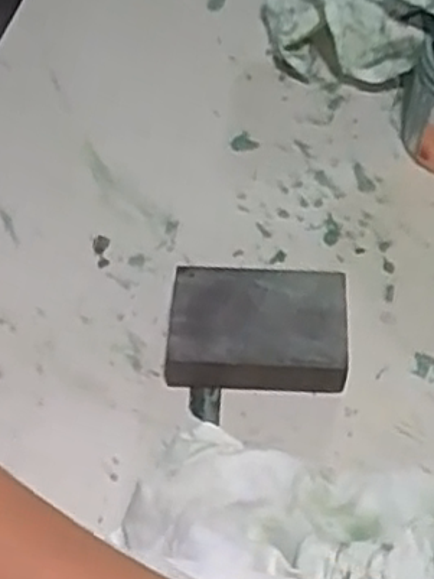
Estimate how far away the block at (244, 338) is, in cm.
51.4
